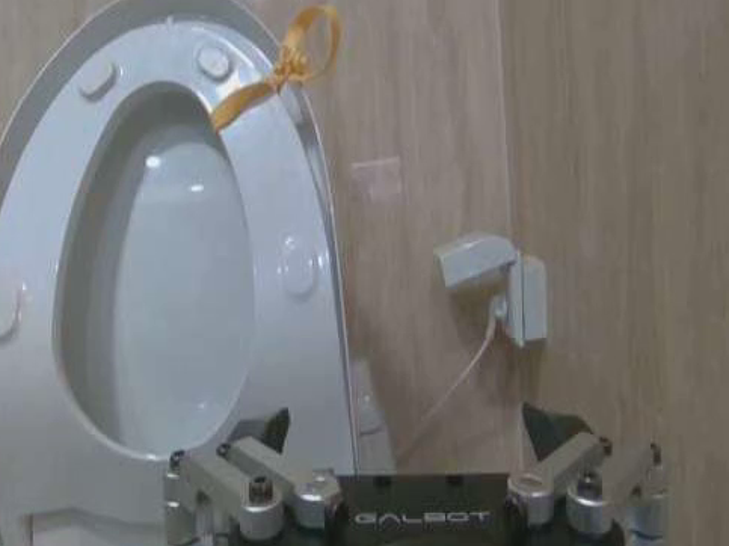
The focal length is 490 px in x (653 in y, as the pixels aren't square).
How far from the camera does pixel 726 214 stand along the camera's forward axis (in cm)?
35.4

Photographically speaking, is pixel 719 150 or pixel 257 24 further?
pixel 257 24

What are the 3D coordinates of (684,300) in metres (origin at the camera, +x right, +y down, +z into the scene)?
(0.280, 0.018, 0.410)

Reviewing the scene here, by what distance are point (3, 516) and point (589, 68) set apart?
2.298ft

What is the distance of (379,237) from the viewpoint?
0.81 m

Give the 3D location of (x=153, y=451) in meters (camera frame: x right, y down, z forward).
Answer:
(-0.225, 0.144, 0.532)

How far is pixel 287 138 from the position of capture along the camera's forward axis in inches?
20.51

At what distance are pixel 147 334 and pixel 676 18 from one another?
574 millimetres

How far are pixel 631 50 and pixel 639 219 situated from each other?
12.6 centimetres

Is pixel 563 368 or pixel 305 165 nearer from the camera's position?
pixel 305 165

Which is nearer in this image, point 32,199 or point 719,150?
point 719,150

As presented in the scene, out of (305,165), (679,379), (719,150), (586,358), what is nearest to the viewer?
(719,150)

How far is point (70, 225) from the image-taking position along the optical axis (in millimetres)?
522

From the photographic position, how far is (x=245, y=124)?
1.731 ft

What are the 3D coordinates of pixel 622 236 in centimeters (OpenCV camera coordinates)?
(27.6, -3.0, 50.6)

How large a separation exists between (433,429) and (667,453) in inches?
15.67

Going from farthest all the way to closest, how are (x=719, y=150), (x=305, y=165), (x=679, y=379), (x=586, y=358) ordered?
1. (x=586, y=358)
2. (x=305, y=165)
3. (x=679, y=379)
4. (x=719, y=150)

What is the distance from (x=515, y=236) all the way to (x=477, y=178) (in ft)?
0.31

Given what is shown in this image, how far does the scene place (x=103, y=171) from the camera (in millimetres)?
548

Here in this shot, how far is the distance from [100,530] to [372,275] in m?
0.46

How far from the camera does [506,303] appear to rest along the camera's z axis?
29.46 inches

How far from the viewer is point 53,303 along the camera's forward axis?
499 millimetres

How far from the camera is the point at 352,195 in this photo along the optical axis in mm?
811
